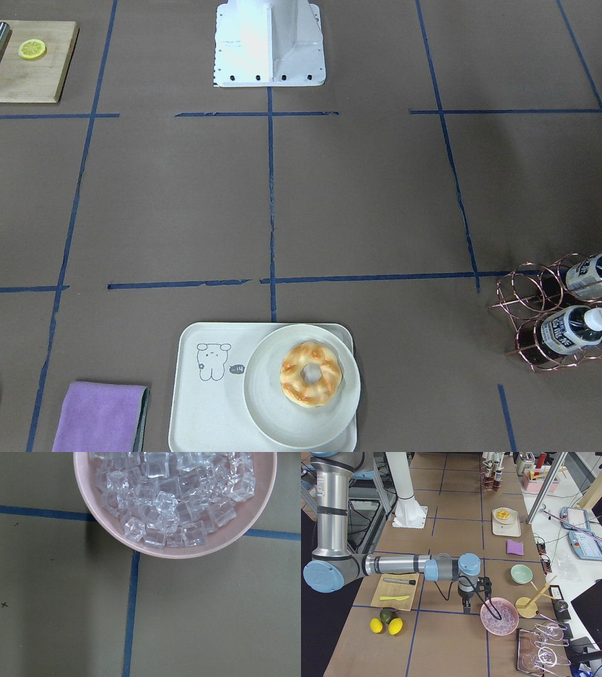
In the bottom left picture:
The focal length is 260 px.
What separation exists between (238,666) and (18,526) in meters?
0.353

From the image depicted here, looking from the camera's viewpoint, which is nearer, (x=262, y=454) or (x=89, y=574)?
(x=262, y=454)

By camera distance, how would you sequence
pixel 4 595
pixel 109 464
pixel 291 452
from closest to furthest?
pixel 109 464 → pixel 4 595 → pixel 291 452

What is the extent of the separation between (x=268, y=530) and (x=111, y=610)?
242mm

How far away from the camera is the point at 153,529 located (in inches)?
11.34

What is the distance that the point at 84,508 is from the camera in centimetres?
33.8

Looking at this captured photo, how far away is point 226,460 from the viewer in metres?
0.290

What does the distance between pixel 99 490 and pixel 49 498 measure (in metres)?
0.092

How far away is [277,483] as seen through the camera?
36.1cm

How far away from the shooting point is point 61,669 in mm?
338

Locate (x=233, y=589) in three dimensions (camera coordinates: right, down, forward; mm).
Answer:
(114, 35, 358)

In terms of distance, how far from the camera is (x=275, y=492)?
1.185 ft

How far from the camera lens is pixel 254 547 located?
36.0 cm

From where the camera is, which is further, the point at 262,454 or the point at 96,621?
the point at 96,621

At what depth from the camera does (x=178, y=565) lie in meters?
0.350

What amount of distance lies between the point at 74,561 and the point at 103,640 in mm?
112

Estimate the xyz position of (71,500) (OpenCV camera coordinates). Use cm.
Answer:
(-10.4, -8.4, 33.6)

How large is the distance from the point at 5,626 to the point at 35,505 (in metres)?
0.165

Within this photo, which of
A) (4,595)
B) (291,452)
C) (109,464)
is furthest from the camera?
(291,452)

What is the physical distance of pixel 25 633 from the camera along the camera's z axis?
1.095ft

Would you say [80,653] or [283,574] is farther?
[283,574]

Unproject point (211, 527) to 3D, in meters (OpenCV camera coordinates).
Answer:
(0.069, -0.042, 0.295)

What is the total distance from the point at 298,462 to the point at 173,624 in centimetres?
28.4
